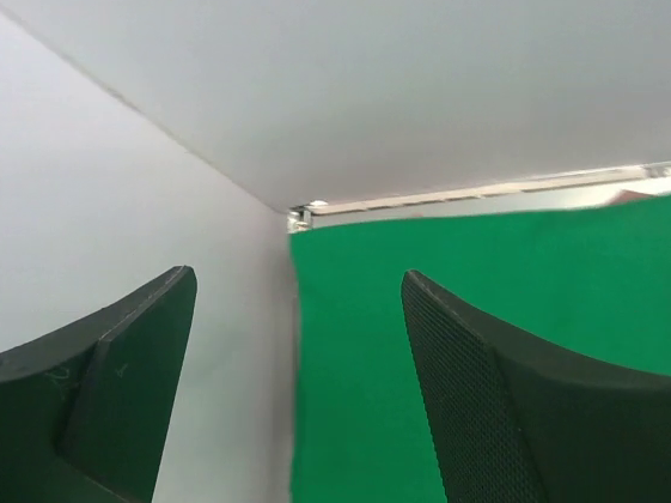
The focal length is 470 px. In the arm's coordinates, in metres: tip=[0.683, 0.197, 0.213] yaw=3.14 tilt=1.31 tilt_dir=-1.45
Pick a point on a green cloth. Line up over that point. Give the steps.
Green cloth: pixel (593, 279)
Where the gripper would land: (410, 350)
Gap right in the picture: about 0.107 m
Gap up in the picture: about 0.032 m
Picture right, in the arm's axes = (cos(yaw), sin(yaw)) = (cos(3.14), sin(3.14)) = (-1.000, 0.002)
Picture up, in the arm's axes = (-sin(yaw), cos(yaw)) = (-0.002, -1.000)
Move = gap right * picture right + gap up * picture up = 0.107 * (-1.000, 0.002) + 0.032 * (-0.002, -1.000) = (-0.107, -0.032) m
Goal = tip + move = (0.683, 0.197) + (-0.107, -0.032) = (0.576, 0.165) m
Distance to move = sqrt((-0.107)^2 + (-0.032)^2) = 0.112 m
Lined up to begin with (within 0.02 m)? 0.112 >= 0.02, so no
